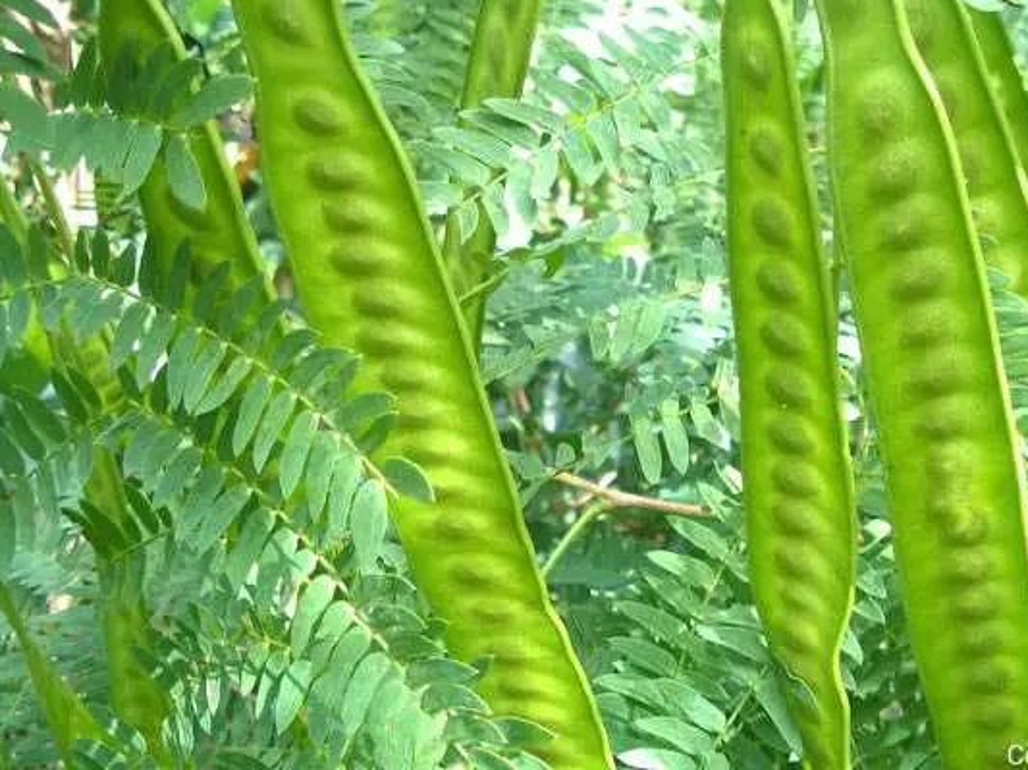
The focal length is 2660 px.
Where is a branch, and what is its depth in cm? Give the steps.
Position in the image: (631, 498)
Opposite edges: (556, 479), (714, 516)
Size in pixels = √((714 − 556)² + (516 − 479)²) = 162 px
Actual size ≈ 3.1 cm
Distance from the camera = focal length × actual size / size in pixels = 2660 × 3.1 / 162 = 50.9 cm
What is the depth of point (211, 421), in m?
0.438
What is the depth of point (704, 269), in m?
0.518
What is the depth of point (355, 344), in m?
0.432
